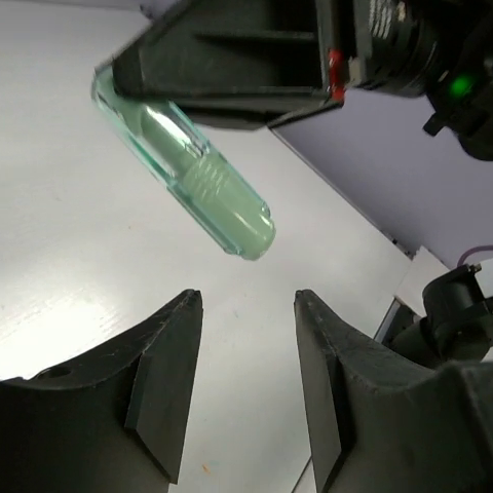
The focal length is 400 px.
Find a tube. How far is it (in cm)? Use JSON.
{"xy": [189, 169], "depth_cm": 14.5}
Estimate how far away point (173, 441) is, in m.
0.10
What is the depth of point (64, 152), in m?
0.44
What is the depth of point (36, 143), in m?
0.43
